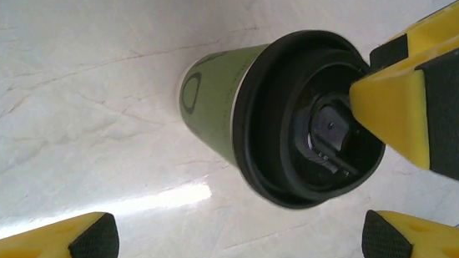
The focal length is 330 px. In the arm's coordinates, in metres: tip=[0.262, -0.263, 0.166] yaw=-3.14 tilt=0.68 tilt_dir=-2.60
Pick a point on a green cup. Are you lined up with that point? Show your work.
Green cup: at (267, 105)
Where the gripper would land if lowered straight down: (109, 135)
Gap right in the image ≈ 0.037 m
Gap up in the image ≈ 0.029 m
Image right, in the arm's axes = (cos(yaw), sin(yaw)) = (cos(-3.14), sin(-3.14)) = (-1.000, -0.002)
Image up, in the arm's axes = (-sin(yaw), cos(yaw)) = (0.002, -1.000)
Move = gap right × image right + gap up × image up = 0.037 × (-1.000, -0.002) + 0.029 × (0.002, -1.000) = (-0.037, -0.029) m
Goal = tip + move = (0.262, -0.263) + (-0.037, -0.029) = (0.225, -0.292) m
Distance to move = √((-0.037)² + (-0.029)²) = 0.047 m
Lined up (within 0.02 m)? 0.047 ≥ 0.02, so no
